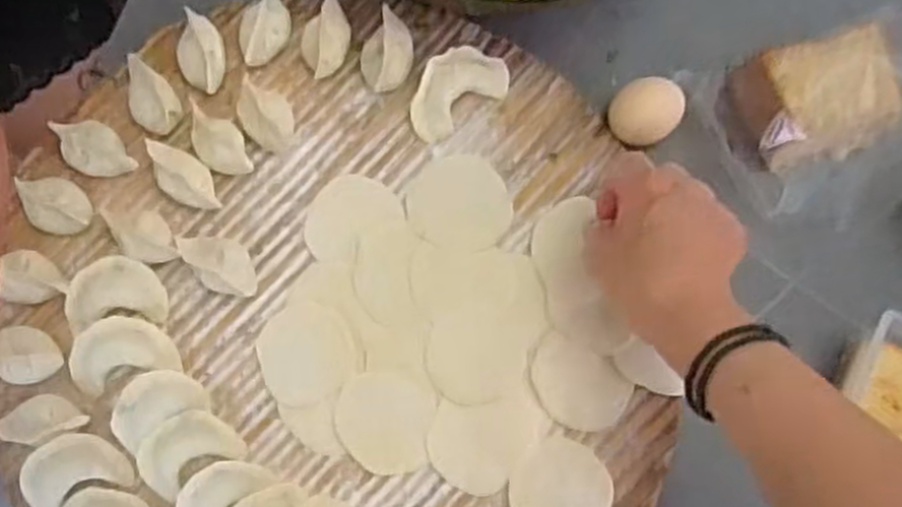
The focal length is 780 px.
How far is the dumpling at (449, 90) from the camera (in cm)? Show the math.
Opposite edges: (411, 126), (504, 60)
True span ≈ 7.2 cm
Apparent span = √((504 - 411)² + (126 - 60)²) = 114 px
Distance from the camera = focal length · true span / apparent span = 780 · 7.2 / 114 = 49.3 cm
